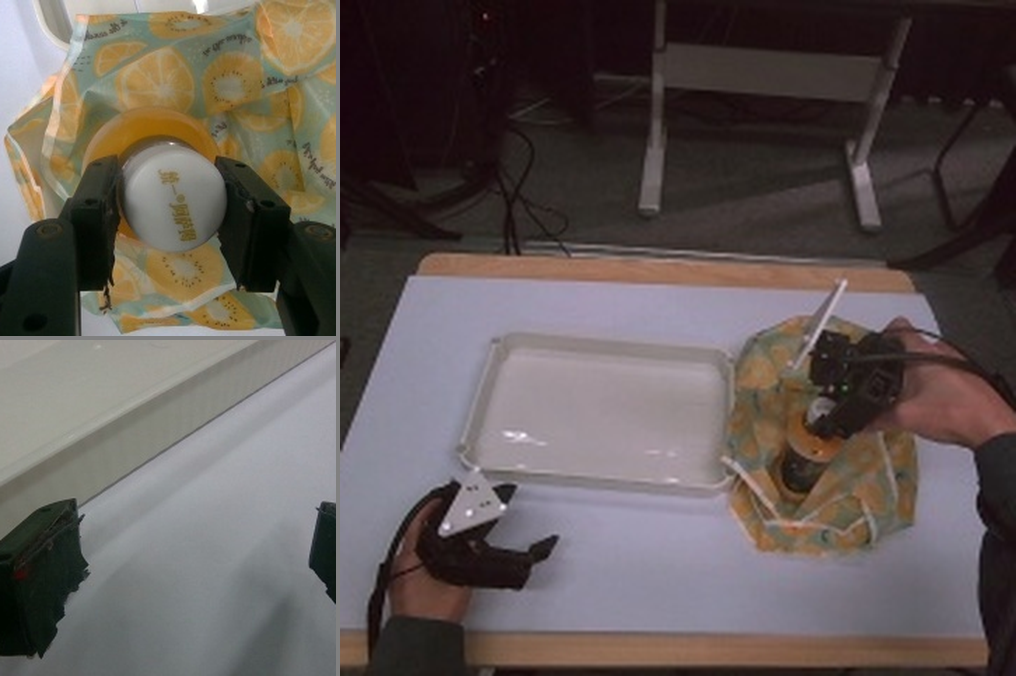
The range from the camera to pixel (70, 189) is 0.210 m.
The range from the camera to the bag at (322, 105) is 0.212 m.
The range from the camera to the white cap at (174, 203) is 0.090 m.
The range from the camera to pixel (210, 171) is 0.092 m.
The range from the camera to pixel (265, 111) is 0.243 m.
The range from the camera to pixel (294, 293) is 0.073 m.
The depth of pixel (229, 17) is 0.199 m.
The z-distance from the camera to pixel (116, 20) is 0.177 m.
